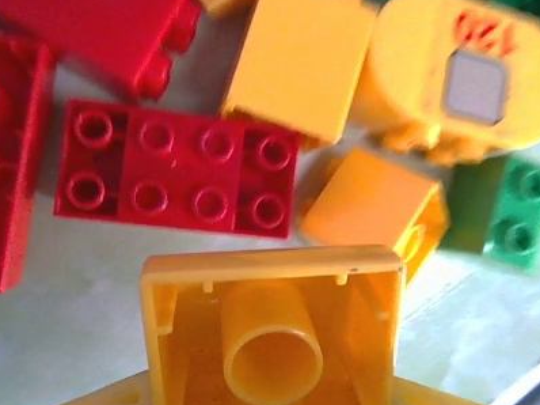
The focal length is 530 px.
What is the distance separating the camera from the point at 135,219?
14.1 cm

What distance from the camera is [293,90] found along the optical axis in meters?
0.139

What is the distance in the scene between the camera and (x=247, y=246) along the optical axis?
16.7cm

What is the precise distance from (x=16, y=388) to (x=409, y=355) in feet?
0.402

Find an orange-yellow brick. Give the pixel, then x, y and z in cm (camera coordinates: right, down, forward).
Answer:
[273, 345], at (0.0, 2.1, 8.0)

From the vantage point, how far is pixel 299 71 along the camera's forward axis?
140 millimetres

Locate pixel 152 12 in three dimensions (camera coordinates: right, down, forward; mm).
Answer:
(-29, -47, 132)

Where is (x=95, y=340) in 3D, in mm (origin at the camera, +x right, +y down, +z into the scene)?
(-52, 41, 157)

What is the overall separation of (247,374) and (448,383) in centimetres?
12.8

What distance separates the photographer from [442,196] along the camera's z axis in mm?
182

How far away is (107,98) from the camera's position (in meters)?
0.160

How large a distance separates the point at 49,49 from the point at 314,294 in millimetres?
97

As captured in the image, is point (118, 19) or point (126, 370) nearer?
point (118, 19)

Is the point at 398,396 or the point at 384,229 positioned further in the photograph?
the point at 384,229

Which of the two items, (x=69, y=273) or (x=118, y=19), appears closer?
(x=118, y=19)

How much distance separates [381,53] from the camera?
5.71 inches

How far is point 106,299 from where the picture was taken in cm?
15.8
